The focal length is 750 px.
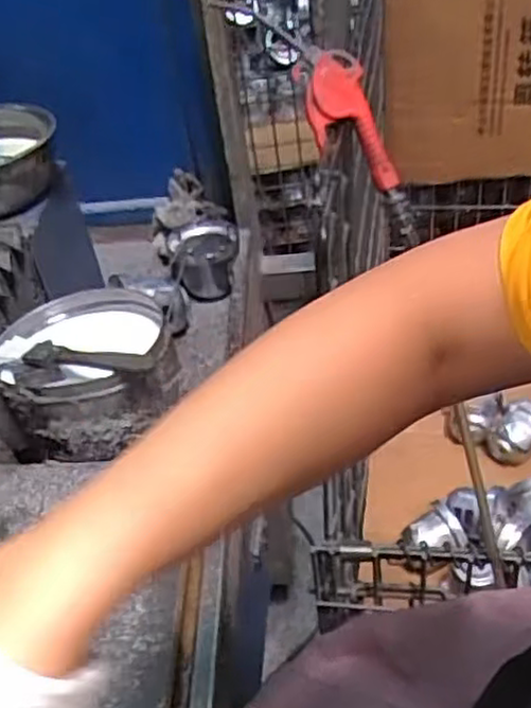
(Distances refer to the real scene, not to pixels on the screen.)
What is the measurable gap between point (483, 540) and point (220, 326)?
0.455 meters

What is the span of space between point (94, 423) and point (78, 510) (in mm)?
393

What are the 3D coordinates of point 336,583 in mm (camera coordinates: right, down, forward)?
(80, 260, 820)

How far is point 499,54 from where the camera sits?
4.253ft

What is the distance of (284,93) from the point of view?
180.9 cm

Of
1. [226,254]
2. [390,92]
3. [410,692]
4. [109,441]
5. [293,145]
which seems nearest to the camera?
[410,692]

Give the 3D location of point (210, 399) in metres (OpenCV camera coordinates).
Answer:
(-0.021, 0.018, 0.296)

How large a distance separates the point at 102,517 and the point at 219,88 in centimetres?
74.1

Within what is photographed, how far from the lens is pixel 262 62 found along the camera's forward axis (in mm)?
1904

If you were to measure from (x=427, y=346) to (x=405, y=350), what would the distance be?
0.036 ft

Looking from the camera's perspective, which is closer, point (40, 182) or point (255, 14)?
point (40, 182)

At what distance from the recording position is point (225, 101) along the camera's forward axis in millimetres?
910

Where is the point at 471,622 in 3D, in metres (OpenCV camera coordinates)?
(0.172, 0.226, 0.598)

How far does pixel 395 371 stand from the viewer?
31.1 cm

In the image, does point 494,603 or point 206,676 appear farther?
point 494,603

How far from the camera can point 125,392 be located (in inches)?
24.71

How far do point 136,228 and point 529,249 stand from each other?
2.919 feet

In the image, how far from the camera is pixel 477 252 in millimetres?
319

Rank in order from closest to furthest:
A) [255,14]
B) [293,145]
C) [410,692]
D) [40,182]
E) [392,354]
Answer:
[392,354], [410,692], [40,182], [293,145], [255,14]

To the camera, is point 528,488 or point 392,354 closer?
point 392,354

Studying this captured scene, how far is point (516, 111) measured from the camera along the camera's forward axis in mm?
1337

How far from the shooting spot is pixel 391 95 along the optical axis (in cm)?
130.5

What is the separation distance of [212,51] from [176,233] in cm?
23.0
